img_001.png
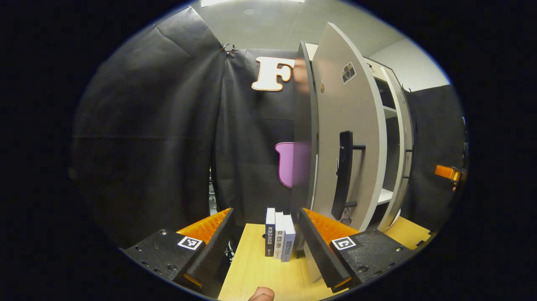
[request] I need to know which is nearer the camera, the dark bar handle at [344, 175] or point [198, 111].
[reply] The dark bar handle at [344, 175]
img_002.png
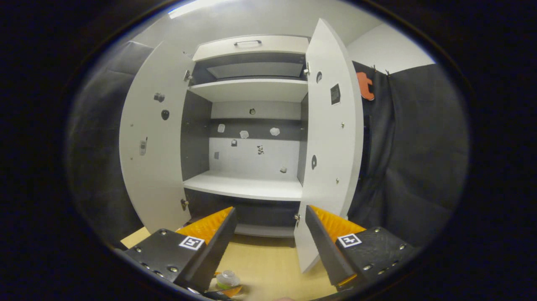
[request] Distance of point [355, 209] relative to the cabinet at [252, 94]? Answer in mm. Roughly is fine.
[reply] ~1159 mm
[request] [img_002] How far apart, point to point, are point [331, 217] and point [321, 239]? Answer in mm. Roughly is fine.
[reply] ~33 mm
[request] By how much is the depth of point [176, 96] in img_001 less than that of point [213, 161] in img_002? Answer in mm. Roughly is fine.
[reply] 376 mm
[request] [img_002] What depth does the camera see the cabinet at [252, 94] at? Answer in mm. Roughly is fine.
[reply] ~524 mm
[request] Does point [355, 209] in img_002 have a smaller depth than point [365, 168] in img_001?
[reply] No
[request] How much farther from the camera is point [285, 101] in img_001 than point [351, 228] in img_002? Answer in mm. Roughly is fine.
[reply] 602 mm
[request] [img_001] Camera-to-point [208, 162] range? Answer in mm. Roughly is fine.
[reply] ~597 mm
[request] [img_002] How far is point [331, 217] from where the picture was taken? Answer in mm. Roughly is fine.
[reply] ~111 mm
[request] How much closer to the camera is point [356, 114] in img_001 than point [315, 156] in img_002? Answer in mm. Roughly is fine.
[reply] 157 mm
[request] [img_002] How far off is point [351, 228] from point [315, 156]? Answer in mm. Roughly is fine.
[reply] ~261 mm
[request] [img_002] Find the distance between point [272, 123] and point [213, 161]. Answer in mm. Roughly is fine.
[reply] ~403 mm
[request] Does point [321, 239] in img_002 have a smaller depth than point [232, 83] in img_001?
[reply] Yes
